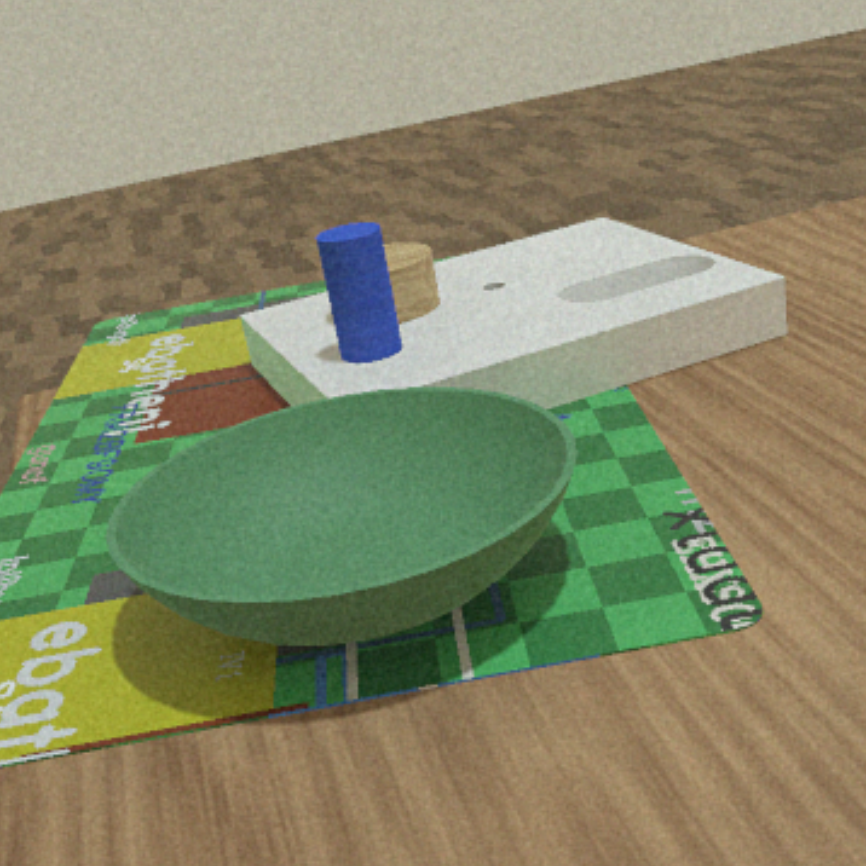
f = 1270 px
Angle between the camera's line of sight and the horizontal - 22°
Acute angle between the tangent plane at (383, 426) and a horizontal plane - 57°
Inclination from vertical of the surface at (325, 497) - 53°
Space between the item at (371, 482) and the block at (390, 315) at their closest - 2.2 cm
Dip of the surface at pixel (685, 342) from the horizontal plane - 90°
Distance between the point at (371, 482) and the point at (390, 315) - 10.2 cm
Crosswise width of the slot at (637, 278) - 3.3 cm
